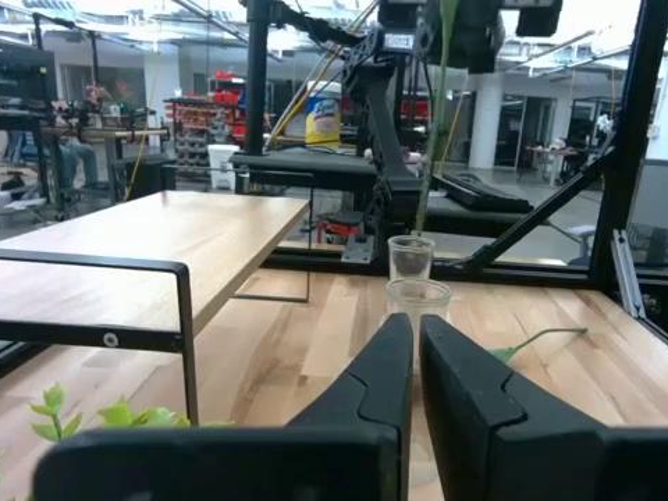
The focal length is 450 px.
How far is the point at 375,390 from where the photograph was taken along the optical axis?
6.6cm

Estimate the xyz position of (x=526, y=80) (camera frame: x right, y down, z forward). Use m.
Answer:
(1.541, -1.364, 3.472)

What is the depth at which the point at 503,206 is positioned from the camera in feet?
3.44

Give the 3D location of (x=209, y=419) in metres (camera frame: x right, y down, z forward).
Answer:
(-0.108, 0.148, 0.403)

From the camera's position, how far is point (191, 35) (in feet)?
12.23

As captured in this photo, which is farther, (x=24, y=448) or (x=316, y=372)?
(x=316, y=372)

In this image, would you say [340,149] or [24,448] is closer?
[24,448]

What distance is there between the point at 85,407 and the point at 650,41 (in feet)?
2.85

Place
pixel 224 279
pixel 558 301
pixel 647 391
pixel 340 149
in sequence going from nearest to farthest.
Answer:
pixel 224 279 < pixel 647 391 < pixel 558 301 < pixel 340 149

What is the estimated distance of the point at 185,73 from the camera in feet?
12.54

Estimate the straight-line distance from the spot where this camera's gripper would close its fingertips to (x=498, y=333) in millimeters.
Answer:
543

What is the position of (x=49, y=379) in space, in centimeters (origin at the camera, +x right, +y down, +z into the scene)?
(-27.4, 12.5, 45.8)

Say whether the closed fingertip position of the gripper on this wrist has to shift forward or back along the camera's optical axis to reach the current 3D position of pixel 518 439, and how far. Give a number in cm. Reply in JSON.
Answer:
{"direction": "back", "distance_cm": 5.7}

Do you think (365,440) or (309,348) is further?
(309,348)

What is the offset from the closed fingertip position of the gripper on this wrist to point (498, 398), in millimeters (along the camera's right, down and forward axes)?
(3, 1, -46)

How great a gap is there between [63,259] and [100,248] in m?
0.16

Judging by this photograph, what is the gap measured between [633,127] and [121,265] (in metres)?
0.78

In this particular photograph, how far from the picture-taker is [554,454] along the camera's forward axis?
0.04m

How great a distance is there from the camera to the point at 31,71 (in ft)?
11.42

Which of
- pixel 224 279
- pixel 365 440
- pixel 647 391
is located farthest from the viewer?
pixel 647 391

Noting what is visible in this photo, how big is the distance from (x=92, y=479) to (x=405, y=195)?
2.326ft

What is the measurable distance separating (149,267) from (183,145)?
3.80 metres

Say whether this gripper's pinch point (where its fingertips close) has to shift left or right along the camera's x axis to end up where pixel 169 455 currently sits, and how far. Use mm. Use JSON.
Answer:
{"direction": "left", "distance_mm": 33}

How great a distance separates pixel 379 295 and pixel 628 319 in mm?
390

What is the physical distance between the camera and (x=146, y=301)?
27.9cm

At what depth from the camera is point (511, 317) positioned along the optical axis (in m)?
0.65

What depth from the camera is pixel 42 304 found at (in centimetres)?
27.2
